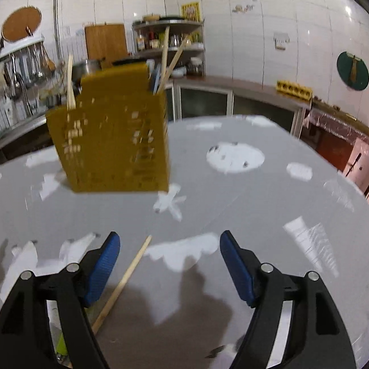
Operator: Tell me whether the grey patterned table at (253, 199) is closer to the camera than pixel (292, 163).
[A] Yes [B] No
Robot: A
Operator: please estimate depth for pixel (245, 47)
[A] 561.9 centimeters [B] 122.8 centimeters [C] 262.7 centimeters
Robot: B
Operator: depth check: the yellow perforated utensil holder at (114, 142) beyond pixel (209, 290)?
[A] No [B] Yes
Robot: B
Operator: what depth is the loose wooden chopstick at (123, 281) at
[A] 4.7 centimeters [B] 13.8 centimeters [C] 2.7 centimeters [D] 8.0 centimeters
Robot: B
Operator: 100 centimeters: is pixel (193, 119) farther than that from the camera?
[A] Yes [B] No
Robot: B
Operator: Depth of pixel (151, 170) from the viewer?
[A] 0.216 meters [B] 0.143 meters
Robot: A
